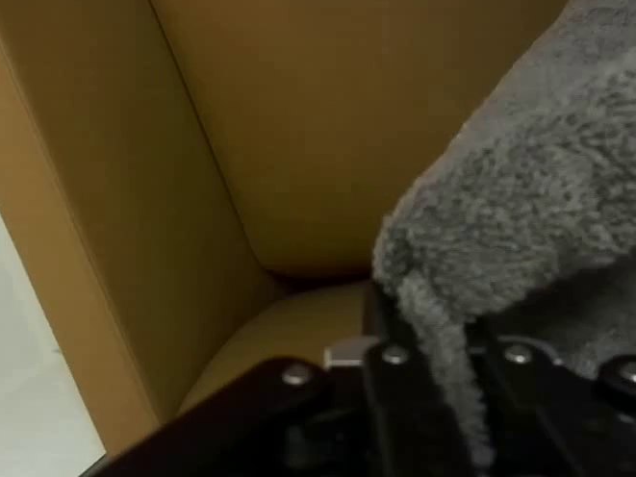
Q: What's the depth of the spot at <296, 336> in this frame? Tell me briefly.
A: Looks like 76 cm.
Q: In this picture, how far from the camera is the spot at <343, 158>? Tell me briefly.
A: Approximately 80 cm.
Q: Estimate how far from the lens the spot at <202, 81> is. Tell me briefly.
A: Maybe 84 cm.
Q: For this image, determine the depth of the spot at <178, 273>. Tell me briefly.
A: The spot at <178, 273> sits about 78 cm away.
Q: How far into the scene is the spot at <89, 140>, counting from the camera? Tell me briefly.
A: 71 cm or so.
